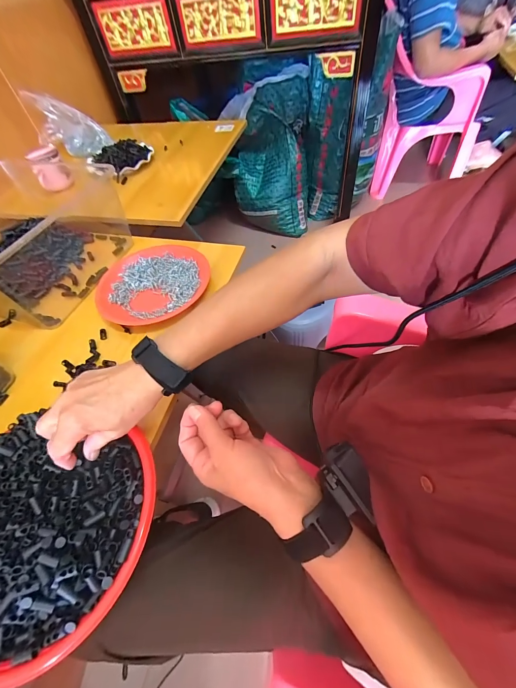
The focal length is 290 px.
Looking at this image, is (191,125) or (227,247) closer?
(227,247)

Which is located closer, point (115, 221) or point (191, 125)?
point (115, 221)

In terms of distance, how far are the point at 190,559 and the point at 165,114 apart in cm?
141.5

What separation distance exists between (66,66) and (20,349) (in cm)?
110.5

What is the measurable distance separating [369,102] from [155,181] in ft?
2.723

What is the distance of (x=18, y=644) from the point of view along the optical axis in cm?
24.4

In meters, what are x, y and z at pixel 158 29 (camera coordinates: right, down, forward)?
(-0.314, -0.995, 0.912)

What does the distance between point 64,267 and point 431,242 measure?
62.4 cm

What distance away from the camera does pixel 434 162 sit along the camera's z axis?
64.56 inches

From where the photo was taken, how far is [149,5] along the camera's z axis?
33.63 inches

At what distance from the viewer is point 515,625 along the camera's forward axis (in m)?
0.142

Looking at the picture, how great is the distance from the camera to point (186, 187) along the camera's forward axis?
3.835 feet

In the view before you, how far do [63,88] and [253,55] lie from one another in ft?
2.231

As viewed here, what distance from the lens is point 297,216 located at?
135.6cm

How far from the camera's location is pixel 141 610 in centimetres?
30.0

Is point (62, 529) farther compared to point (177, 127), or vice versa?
point (177, 127)

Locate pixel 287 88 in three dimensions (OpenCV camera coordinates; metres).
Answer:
(0.112, -0.982, 1.105)

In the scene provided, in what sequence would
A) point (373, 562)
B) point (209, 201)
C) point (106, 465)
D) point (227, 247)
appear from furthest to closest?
point (209, 201) → point (227, 247) → point (106, 465) → point (373, 562)

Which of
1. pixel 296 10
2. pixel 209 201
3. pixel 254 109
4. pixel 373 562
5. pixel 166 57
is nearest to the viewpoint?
pixel 373 562

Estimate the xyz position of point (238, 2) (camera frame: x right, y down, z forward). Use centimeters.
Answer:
(-5.5, -96.8, 81.6)

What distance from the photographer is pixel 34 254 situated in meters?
0.570

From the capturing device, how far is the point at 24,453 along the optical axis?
1.034ft

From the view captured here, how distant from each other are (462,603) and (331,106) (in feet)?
4.603
